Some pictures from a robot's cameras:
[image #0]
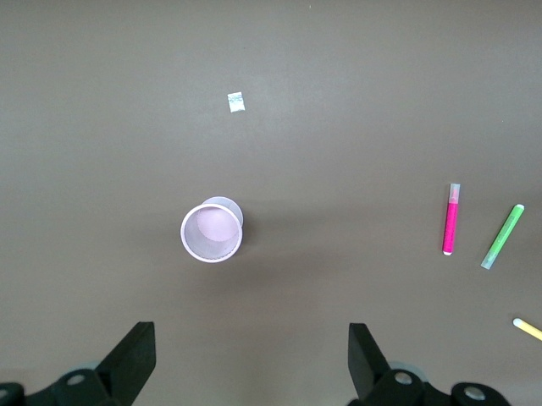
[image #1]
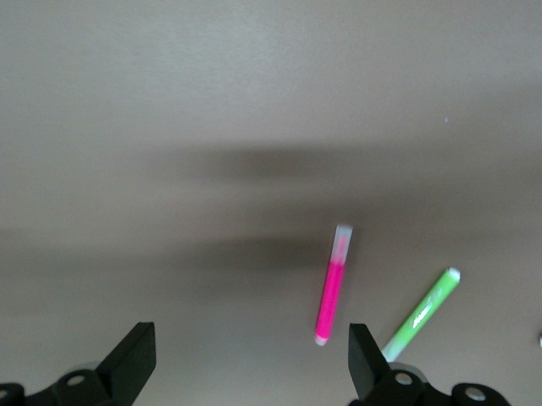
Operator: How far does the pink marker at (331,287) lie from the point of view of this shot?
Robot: 33.0 centimetres or so.
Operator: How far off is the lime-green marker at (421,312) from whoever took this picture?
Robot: The camera is 34.9 centimetres from the lime-green marker at (421,312).
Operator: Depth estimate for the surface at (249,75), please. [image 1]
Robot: About 27.4 centimetres.
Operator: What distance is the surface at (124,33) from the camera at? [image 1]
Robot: Roughly 25.8 centimetres from the viewpoint.
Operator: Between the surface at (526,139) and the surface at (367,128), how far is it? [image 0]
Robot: Straight line: 28.8 centimetres.
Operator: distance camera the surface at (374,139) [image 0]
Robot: Looks like 56.8 centimetres.
